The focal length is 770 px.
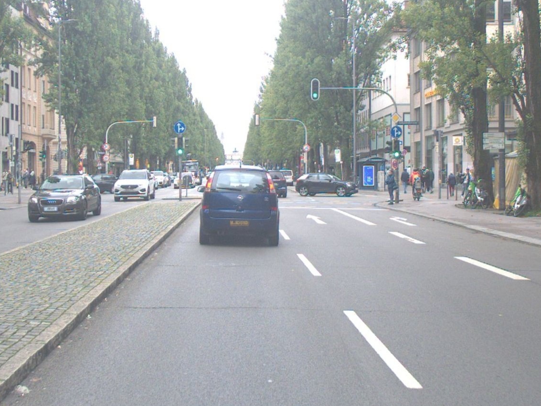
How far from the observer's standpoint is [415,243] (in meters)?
17.2

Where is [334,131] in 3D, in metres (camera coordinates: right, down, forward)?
(6.23, -6.62, 75.03)

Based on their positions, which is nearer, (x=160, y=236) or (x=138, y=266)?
(x=138, y=266)

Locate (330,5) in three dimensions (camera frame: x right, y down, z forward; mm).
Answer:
(5669, -17920, 72906)

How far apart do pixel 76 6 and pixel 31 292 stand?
223 ft

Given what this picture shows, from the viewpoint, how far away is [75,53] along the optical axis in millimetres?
72124

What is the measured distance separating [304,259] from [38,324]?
7.11m

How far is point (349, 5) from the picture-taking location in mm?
74393

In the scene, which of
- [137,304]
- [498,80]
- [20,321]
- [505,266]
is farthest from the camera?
[498,80]

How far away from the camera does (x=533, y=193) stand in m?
27.4

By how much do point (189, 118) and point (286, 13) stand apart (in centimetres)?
3854

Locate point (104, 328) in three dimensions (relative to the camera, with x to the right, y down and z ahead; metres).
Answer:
(-1.58, 1.14, 7.33)

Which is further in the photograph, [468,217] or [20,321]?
[468,217]

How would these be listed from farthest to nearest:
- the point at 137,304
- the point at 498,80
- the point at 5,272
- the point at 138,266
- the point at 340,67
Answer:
1. the point at 340,67
2. the point at 498,80
3. the point at 138,266
4. the point at 5,272
5. the point at 137,304

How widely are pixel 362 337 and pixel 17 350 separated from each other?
303cm

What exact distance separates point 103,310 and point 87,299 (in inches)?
8.7

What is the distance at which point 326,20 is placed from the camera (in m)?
73.0

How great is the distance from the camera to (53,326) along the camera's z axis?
678 cm

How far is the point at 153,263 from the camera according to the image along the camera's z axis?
12.5 meters

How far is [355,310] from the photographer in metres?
8.56

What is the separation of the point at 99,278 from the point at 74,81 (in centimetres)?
6673

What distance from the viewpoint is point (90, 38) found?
74.9 meters

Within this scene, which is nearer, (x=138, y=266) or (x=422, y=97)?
(x=138, y=266)
